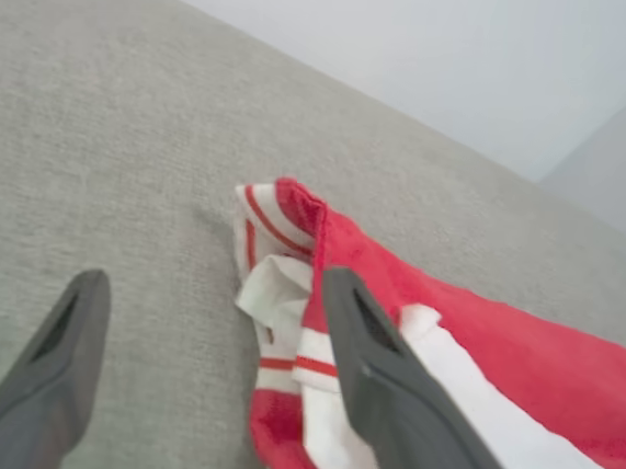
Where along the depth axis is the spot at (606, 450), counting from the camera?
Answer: Around 287 mm.
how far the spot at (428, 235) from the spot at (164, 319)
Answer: Around 192 mm.
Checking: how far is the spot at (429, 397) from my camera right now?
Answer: Around 77 mm.
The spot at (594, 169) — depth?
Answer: Around 903 mm.
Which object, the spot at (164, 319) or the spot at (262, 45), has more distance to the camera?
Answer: The spot at (262, 45).
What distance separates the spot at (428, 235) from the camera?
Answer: Around 334 mm.
